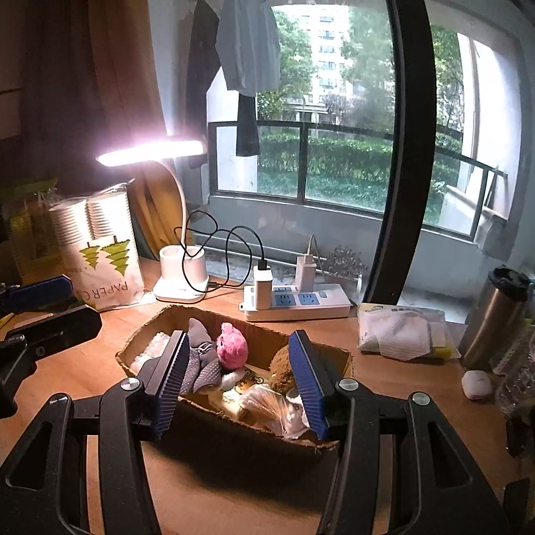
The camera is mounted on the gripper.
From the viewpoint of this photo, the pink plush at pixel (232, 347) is 27.8 centimetres away.
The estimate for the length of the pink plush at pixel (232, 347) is 5.7 centimetres.
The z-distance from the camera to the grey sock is 28.7 centimetres.
